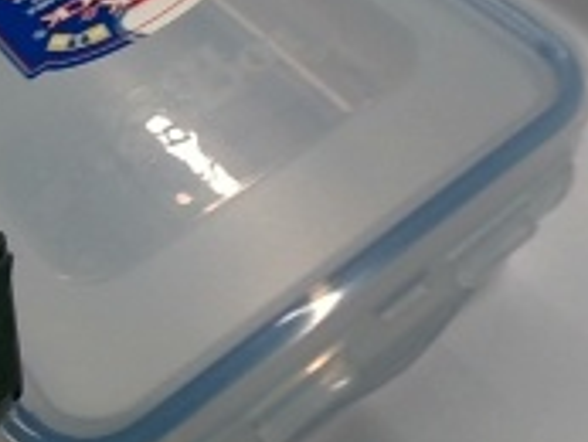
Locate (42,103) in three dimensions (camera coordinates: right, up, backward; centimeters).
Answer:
(-4.9, 2.3, -14.3)

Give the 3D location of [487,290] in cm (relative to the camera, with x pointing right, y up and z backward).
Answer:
(4.9, -1.8, -18.9)

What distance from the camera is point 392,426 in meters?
0.17

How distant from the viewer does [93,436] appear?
4.22 inches

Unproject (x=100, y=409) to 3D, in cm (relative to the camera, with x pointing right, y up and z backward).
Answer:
(-2.9, -2.8, -11.0)

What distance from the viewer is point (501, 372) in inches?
6.97

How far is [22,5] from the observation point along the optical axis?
6.20 inches

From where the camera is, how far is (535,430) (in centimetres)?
16.9

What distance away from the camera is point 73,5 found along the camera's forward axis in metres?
0.16

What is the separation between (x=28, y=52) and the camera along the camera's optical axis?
150 millimetres

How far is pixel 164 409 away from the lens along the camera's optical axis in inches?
4.27

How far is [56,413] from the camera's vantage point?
0.11m
